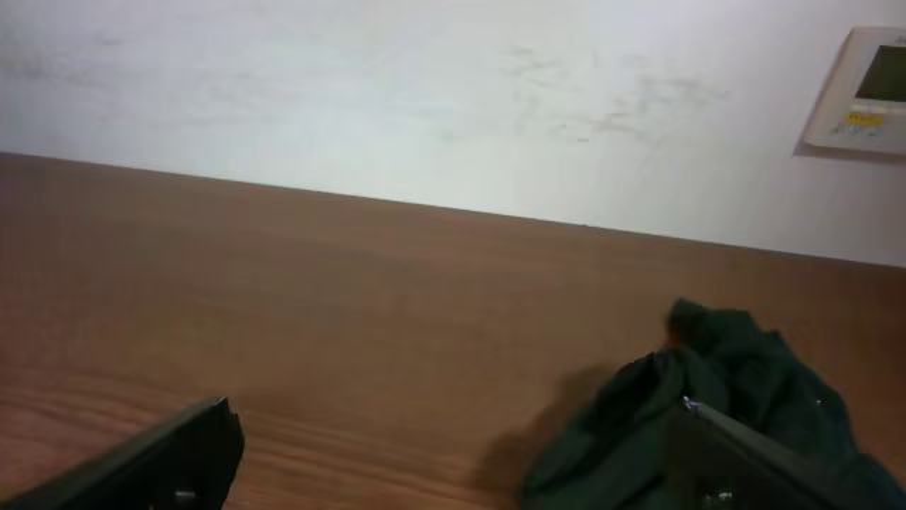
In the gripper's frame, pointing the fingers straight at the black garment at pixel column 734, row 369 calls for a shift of 187 mm to the right and 123 mm down.
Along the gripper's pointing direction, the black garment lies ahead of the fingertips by 171 mm.
